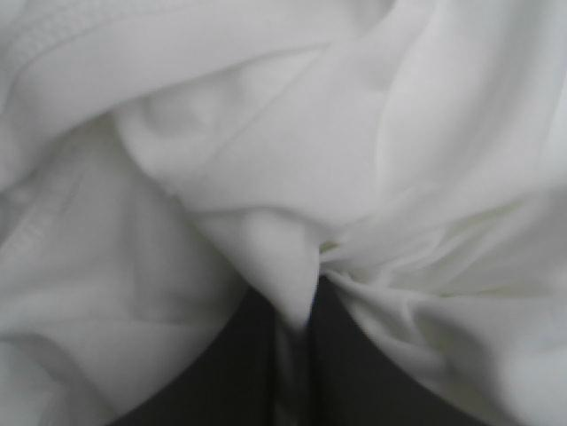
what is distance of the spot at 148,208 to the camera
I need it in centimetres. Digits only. 10.8
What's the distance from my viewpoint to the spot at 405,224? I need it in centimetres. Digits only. 10.6
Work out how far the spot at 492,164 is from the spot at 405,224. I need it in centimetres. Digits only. 2.5
